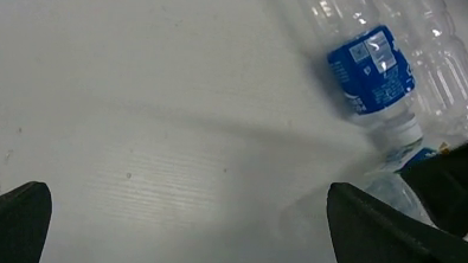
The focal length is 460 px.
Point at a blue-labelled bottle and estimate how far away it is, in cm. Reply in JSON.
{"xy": [364, 57], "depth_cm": 41.5}
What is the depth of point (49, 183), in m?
0.35
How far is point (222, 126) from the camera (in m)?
0.41
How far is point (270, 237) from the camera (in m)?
0.41
